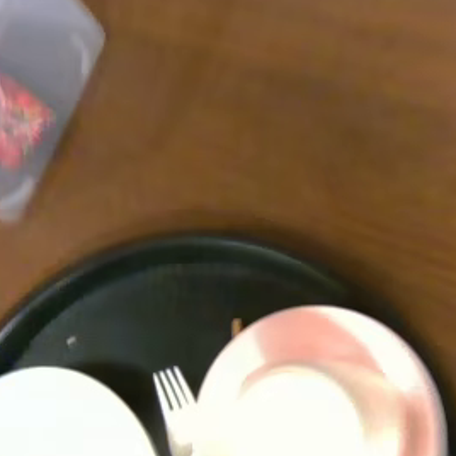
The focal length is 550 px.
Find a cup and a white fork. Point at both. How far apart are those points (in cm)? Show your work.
Cup: pixel (319, 410), depth ~ 22.4 cm
White fork: pixel (174, 392), depth ~ 33.7 cm
Gap across the image ~ 8.5 cm
Depth gap = 33.7 - 22.4 = 11.3 cm
Straight-line distance = sqrt(gap across the image**2 + depth gap**2) = sqrt(8.5**2 + 11.3**2) = 14.1 cm
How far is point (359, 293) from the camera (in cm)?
31.0
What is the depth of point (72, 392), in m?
0.353
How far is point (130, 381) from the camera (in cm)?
35.2
